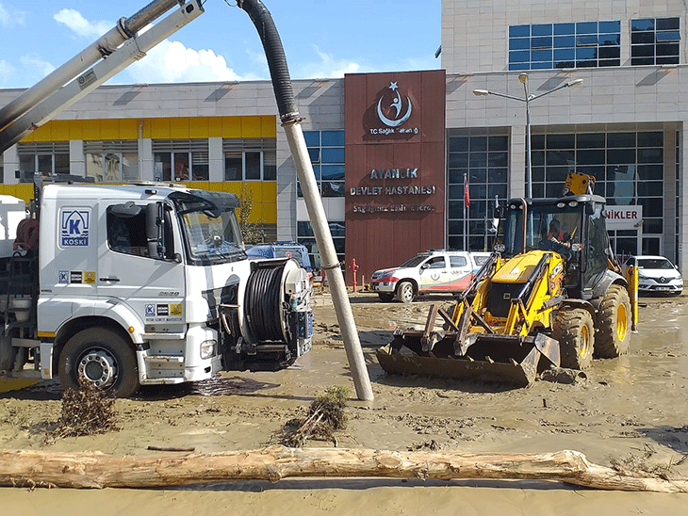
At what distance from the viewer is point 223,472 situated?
18.4 ft

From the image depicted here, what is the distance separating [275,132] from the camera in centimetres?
3444

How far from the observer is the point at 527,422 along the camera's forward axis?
25.8 feet

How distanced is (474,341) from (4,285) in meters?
6.32

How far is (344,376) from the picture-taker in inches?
432

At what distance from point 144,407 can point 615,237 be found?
3080 cm

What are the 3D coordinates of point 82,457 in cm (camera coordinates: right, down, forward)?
(-225, 171, 583)

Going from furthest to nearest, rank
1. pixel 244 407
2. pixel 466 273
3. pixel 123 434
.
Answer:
pixel 466 273
pixel 244 407
pixel 123 434

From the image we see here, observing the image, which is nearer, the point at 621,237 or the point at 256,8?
the point at 256,8

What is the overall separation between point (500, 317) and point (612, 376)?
217cm

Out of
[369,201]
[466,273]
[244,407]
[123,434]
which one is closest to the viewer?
[123,434]

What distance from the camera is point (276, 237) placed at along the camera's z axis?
1380 inches

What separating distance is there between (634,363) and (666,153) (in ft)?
85.4

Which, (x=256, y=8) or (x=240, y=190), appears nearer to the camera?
(x=256, y=8)

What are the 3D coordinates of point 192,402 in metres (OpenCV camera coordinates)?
(-1.99, 1.91, 8.95)

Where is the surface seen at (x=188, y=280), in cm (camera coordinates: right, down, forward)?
(-192, 27, 842)

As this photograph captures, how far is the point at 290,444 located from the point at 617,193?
3177cm

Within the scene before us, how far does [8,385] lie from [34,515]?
4882 mm

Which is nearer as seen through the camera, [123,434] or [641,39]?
[123,434]

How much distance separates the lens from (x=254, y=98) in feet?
111

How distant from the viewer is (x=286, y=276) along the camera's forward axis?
9.14m

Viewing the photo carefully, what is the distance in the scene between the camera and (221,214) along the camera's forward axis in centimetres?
941

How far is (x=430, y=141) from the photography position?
32344mm
